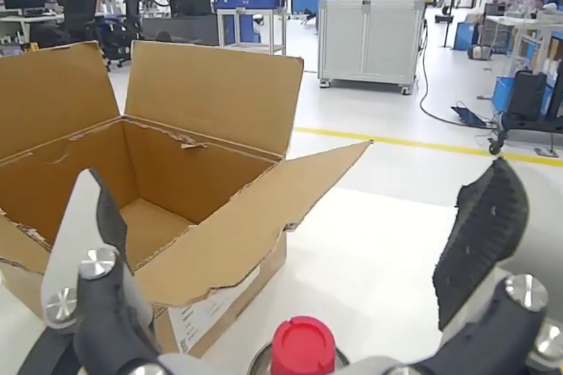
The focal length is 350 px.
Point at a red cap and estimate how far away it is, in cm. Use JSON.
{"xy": [302, 344], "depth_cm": 17.8}
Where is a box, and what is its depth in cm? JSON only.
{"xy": [201, 181], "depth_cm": 50.2}
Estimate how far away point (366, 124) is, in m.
2.781
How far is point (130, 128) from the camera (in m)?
0.548
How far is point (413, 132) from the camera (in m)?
2.602
